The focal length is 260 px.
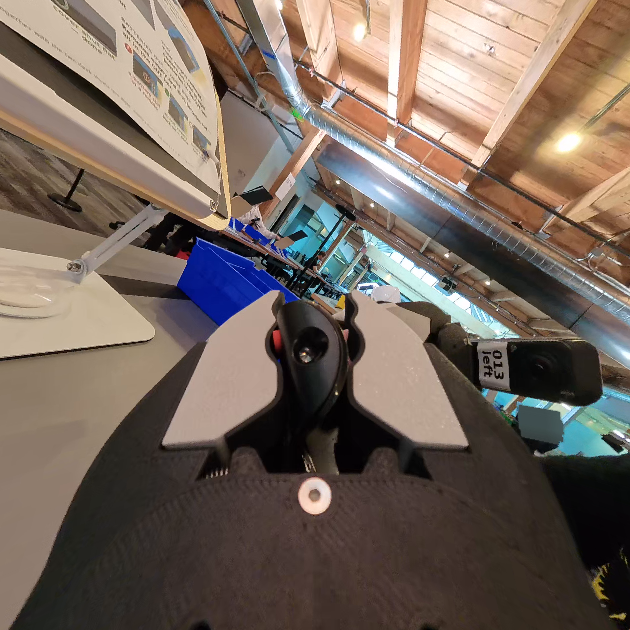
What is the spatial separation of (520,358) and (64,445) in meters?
0.329

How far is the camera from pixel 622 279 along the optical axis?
344.5 centimetres

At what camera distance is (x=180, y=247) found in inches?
101.95

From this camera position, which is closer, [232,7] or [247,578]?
[247,578]

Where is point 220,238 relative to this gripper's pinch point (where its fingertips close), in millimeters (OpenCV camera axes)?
(-914, -725, 2406)

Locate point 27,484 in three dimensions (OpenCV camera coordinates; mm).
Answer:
(-163, 96, 149)

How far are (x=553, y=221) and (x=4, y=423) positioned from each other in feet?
15.205

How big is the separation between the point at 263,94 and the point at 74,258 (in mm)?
6042

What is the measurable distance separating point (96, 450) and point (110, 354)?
0.364ft

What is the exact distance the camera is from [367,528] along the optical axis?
0.045 metres

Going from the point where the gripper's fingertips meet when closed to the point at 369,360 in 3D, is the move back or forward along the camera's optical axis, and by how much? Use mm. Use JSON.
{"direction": "back", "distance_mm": 59}

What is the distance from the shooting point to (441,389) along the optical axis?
7.4 centimetres

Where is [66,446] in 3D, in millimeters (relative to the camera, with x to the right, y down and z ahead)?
(-166, 88, 177)

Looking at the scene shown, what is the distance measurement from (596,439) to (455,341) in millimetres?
6752

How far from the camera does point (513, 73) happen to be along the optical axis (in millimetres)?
2467

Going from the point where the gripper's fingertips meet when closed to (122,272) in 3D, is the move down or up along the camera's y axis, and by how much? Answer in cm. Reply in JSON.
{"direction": "up", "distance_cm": 5.7}

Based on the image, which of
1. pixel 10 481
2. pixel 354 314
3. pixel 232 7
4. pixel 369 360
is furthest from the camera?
pixel 232 7

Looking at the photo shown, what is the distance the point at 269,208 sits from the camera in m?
4.597

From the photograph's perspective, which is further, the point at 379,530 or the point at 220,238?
the point at 220,238

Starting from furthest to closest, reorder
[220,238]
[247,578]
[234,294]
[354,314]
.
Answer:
[220,238] → [234,294] → [354,314] → [247,578]

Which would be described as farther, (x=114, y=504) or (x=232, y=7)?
(x=232, y=7)

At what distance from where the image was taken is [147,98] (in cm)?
24.0

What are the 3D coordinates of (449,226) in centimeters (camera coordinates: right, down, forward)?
(207.9, -136.3, 408.9)

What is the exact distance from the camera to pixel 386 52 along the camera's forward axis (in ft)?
10.378

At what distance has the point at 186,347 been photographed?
35.8cm

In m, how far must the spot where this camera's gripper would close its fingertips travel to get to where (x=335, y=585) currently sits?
0.115

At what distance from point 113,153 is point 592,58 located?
344.0cm
